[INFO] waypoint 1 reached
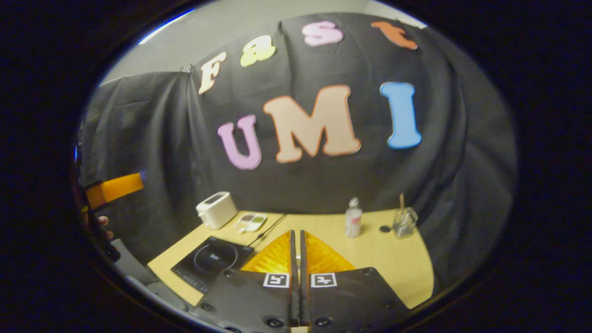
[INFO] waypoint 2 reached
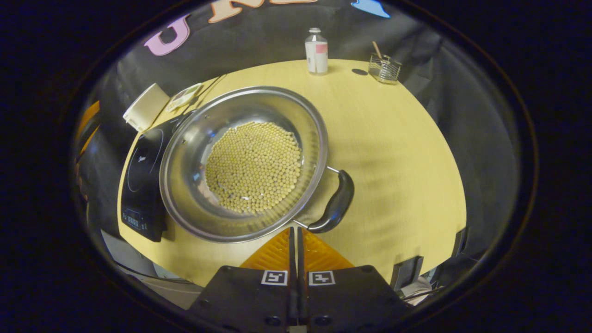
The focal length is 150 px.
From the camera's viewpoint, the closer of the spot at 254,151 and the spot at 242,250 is the spot at 242,250.
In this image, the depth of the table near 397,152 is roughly 239 millimeters.
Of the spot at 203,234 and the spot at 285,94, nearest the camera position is the spot at 203,234.
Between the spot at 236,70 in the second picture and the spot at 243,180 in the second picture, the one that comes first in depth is the spot at 243,180 in the second picture.
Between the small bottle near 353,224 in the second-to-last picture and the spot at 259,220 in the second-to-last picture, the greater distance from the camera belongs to the spot at 259,220 in the second-to-last picture.
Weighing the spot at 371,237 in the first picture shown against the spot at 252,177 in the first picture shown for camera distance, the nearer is the spot at 371,237 in the first picture shown.
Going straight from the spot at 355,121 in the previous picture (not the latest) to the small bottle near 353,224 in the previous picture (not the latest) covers 470 millimeters.
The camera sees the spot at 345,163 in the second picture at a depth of 239 millimeters.
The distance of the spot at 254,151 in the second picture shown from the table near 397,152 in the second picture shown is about 274 millimeters.
